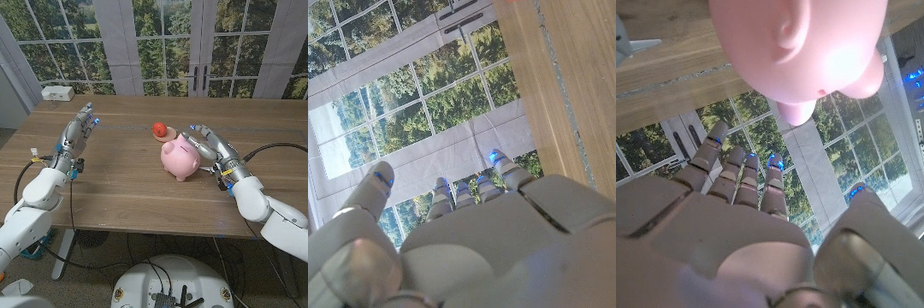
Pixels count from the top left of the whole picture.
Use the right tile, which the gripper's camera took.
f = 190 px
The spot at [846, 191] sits 77.3 centimeters from the camera.
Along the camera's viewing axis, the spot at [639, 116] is 41.6 centimeters out.
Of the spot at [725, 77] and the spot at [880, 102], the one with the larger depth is the spot at [880, 102].
